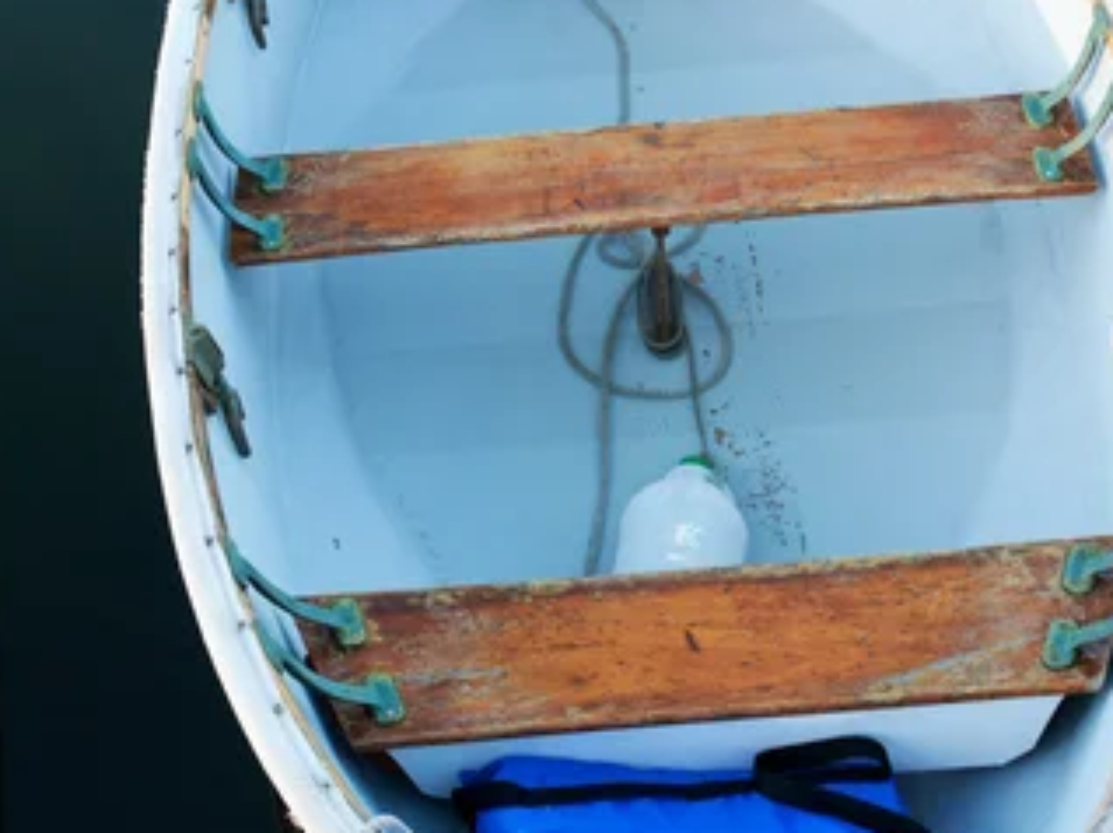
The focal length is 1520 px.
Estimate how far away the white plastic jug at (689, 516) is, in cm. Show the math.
Edge pixels: (618, 529), (747, 528)
Actual size ~ 27.2 cm
Apparent size = sqrt((747 - 618)**2 + (529 - 528)**2) = 129 px
Depth = focal length * actual size / apparent size = 1520 * 27.2 / 129 = 320.5 cm
